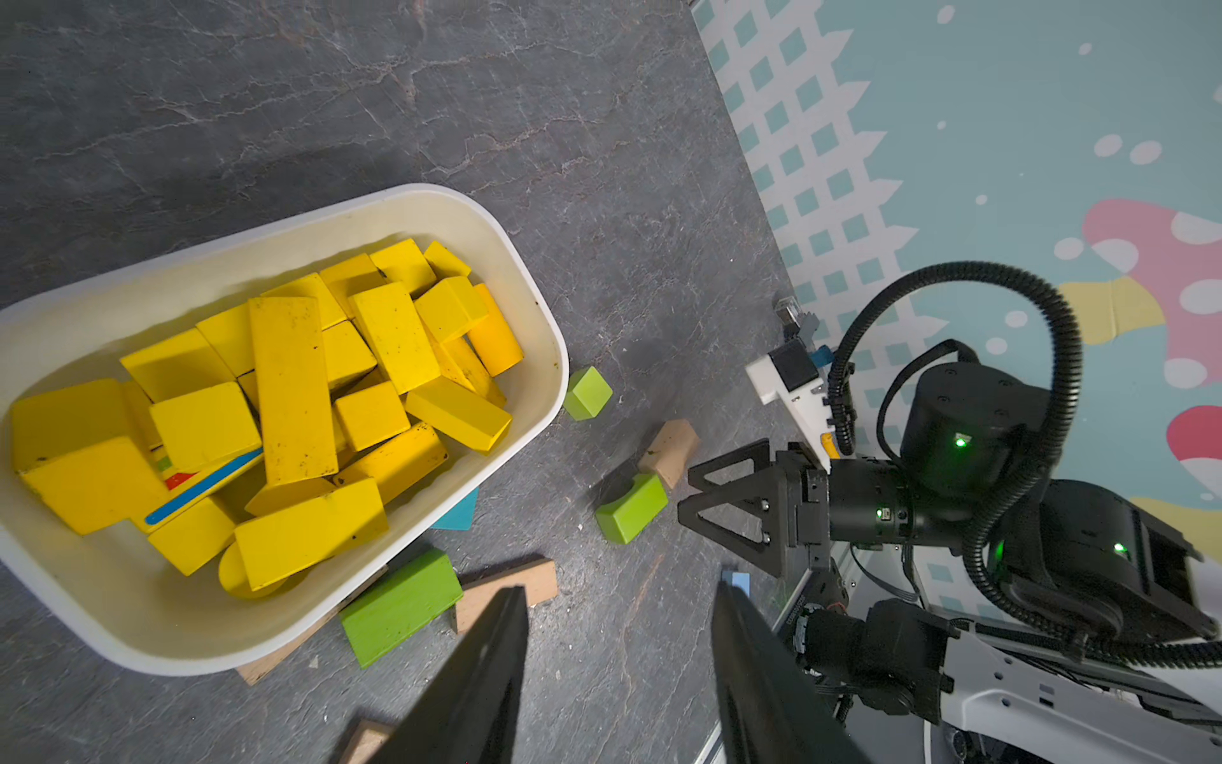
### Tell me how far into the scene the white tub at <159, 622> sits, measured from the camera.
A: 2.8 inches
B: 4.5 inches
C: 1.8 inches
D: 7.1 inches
D

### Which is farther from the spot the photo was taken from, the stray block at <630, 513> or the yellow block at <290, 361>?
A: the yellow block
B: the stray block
B

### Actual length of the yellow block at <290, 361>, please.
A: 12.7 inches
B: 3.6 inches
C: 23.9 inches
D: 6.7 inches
B

